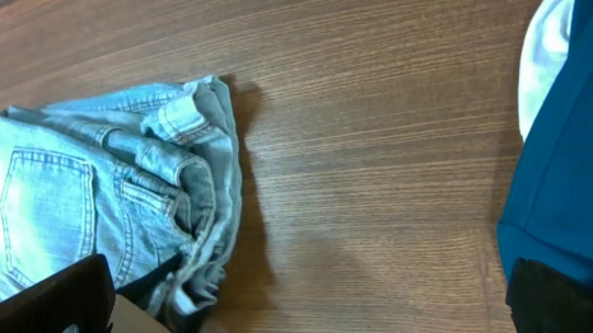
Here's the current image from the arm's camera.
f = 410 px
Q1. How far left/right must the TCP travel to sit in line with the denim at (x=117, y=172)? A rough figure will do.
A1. 6 inches left, roughly.

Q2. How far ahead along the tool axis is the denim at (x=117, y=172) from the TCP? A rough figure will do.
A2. Still 8 inches.

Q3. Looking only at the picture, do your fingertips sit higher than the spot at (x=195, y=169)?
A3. No.

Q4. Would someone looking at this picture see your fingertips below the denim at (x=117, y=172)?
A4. Yes.

